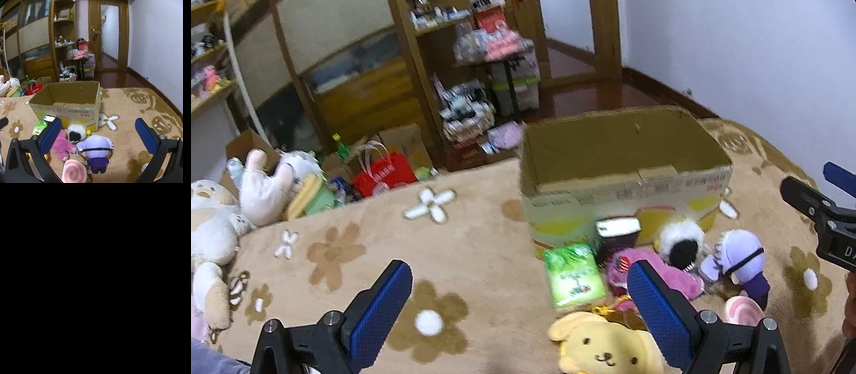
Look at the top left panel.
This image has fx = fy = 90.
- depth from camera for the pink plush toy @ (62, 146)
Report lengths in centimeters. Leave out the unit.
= 19.7
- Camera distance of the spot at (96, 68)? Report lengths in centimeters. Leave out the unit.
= 198.7
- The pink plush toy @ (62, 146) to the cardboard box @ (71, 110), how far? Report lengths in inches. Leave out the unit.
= 4.3
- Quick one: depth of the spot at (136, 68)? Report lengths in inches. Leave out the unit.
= 65.0
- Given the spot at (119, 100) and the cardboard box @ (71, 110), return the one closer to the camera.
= cardboard box @ (71, 110)
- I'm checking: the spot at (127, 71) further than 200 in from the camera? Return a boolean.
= false
